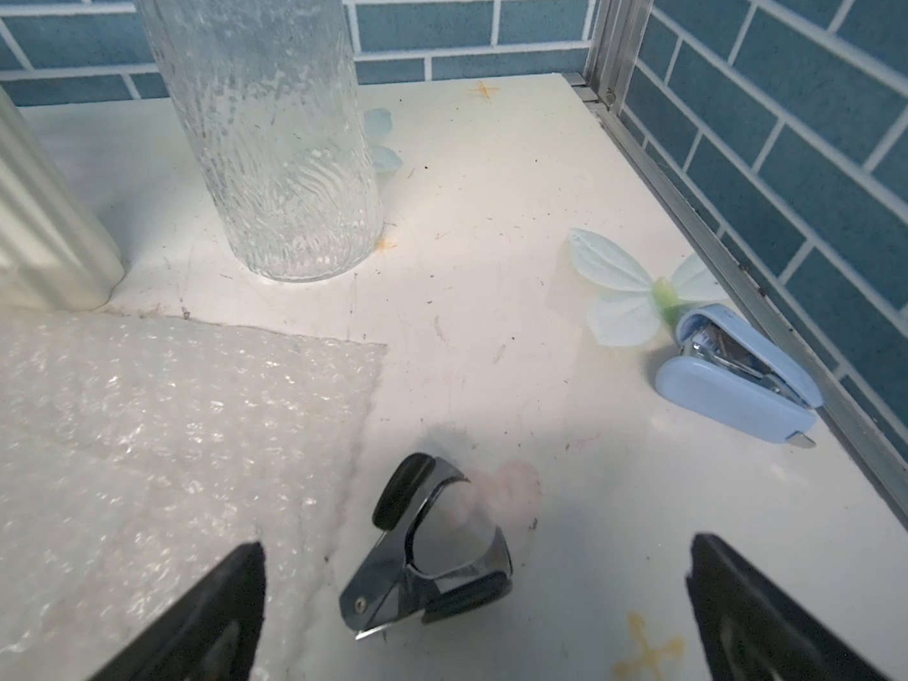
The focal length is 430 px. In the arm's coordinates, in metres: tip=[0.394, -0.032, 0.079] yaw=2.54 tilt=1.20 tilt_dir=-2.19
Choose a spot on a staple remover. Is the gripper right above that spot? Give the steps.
Staple remover: at (394, 576)
Going straight down, the gripper lands at: (461, 605)
Offset right in the picture ≈ -0.022 m
Offset up in the picture ≈ 0.008 m
Picture right, in the arm's axes = (cos(yaw), sin(yaw)) = (cos(2.54), sin(2.54)) = (-0.824, 0.566)
Picture up, in the arm's axes = (-sin(yaw), cos(yaw)) = (-0.566, -0.824)
Move = offset right × picture right + offset up × picture up = -0.022 × (-0.824, 0.566) + 0.008 × (-0.566, -0.824) = (0.014, -0.019) m
Goal = tip + move = (0.394, -0.032) + (0.014, -0.019) = (0.408, -0.051) m
Distance to move = √(0.014² + (-0.019)²) = 0.024 m
Lined up (within 0.02 m)? 0.024 ≥ 0.02, so no
